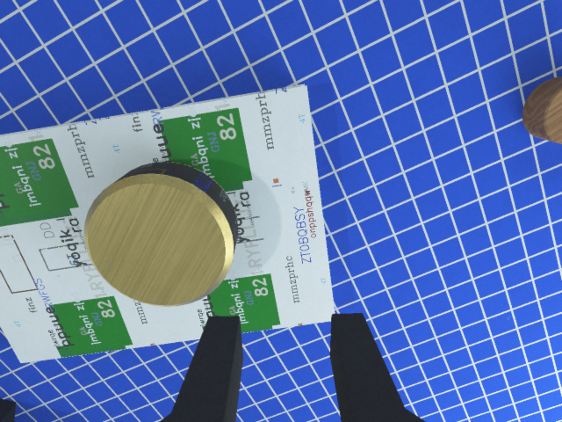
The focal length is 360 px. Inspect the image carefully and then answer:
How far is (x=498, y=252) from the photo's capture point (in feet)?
0.882

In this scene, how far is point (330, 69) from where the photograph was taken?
220 mm

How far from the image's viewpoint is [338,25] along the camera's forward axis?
0.211 meters

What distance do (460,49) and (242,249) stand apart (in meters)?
0.184

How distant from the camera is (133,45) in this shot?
0.701ft

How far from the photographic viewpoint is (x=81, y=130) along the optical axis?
213 millimetres

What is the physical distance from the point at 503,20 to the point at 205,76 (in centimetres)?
17.9

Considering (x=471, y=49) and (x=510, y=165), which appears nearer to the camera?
(x=471, y=49)

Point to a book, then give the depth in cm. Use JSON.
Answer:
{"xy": [199, 137], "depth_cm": 21.5}

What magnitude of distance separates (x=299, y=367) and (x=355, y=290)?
0.088 m

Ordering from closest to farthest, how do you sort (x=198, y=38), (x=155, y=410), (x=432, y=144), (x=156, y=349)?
(x=198, y=38) < (x=432, y=144) < (x=156, y=349) < (x=155, y=410)

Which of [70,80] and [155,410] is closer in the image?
[70,80]

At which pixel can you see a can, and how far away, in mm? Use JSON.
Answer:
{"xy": [162, 234], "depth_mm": 200}

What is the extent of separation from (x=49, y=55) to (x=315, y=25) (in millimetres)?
159

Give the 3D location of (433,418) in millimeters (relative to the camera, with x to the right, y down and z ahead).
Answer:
(141, 192, 333)

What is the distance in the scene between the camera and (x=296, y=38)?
21.3 centimetres

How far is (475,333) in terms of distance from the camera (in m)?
0.297

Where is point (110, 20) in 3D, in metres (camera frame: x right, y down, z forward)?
(-0.099, -0.110, 0.209)

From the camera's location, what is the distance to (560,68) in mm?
221
